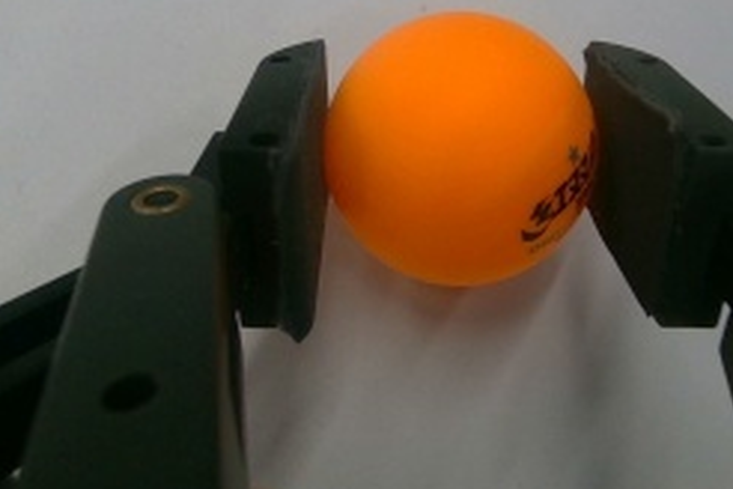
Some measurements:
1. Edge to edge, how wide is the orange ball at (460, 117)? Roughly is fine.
The estimated width of the orange ball at (460, 117) is 35 mm.
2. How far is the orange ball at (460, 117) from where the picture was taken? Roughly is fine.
From the look of it, the orange ball at (460, 117) is 75 mm from the camera.
